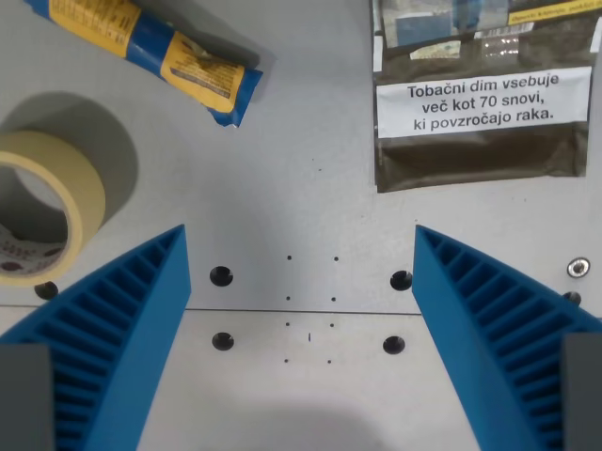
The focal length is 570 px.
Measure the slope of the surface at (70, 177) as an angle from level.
89 deg
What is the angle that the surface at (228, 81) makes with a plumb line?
57 deg
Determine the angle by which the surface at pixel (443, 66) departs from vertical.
72 deg
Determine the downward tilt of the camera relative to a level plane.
66 deg
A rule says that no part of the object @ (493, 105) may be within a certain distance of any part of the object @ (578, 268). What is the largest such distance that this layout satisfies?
7 centimeters
